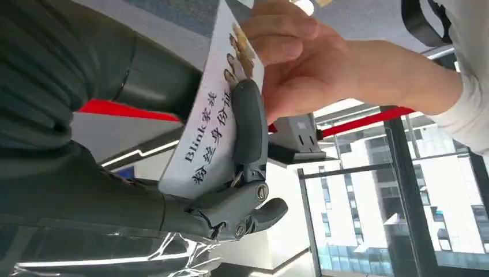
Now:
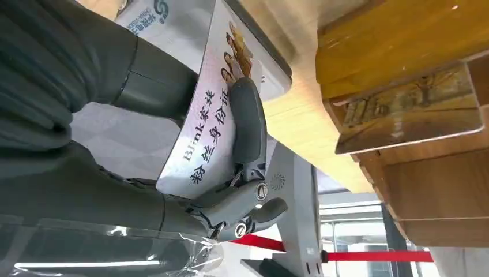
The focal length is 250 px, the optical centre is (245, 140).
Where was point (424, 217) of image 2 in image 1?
out of view
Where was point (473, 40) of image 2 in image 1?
out of view
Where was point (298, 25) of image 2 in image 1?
out of view
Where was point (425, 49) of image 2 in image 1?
out of view
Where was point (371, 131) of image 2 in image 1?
out of view
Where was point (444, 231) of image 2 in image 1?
out of view
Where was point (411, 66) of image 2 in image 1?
out of view
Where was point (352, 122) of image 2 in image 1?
out of view
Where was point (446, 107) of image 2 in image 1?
out of view
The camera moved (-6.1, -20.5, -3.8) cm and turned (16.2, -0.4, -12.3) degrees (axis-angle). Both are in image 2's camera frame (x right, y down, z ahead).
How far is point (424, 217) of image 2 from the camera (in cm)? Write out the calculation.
Match in image 1: out of view, so can't triangulate
Depth ≈ 20.3 cm
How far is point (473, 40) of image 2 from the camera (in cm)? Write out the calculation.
Match in image 1: out of view, so can't triangulate
Depth ≈ 11.9 cm
